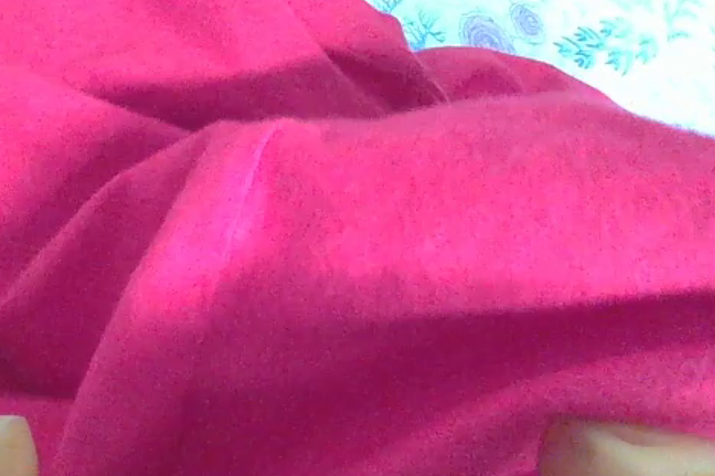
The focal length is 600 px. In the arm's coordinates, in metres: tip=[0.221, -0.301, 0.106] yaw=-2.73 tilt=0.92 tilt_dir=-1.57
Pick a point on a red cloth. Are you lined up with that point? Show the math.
Red cloth: pixel (288, 273)
Where the gripper would land, going straight down: (277, 440)
Error right in the image ≈ -0.004 m
Error up in the image ≈ 0.025 m
Image right, in the arm's axes = (cos(yaw), sin(yaw)) = (cos(-2.73), sin(-2.73)) = (-0.916, -0.400)
Image up, in the arm's axes = (-sin(yaw), cos(yaw)) = (0.400, -0.916)
Move = error right × image right + error up × image up = -0.004 × (-0.916, -0.400) + 0.025 × (0.400, -0.916) = (0.014, -0.021) m
Target = tip + move = (0.221, -0.301) + (0.014, -0.021) = (0.235, -0.322) m
Length of the move = √(0.014² + (-0.021)²) = 0.025 m
Lined up (within 0.02 m)? 0.025 ≥ 0.02, so no
